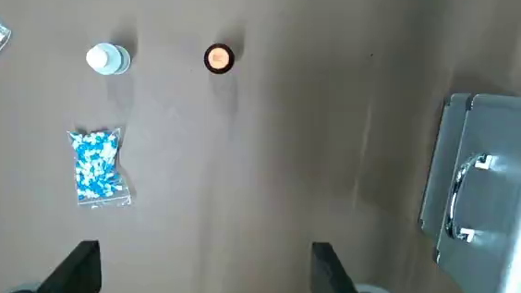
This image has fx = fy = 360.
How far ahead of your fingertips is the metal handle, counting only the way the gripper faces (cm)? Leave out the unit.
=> 27.0
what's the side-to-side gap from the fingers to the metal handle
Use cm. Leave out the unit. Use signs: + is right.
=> 30.4
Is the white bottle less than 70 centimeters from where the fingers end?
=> Yes
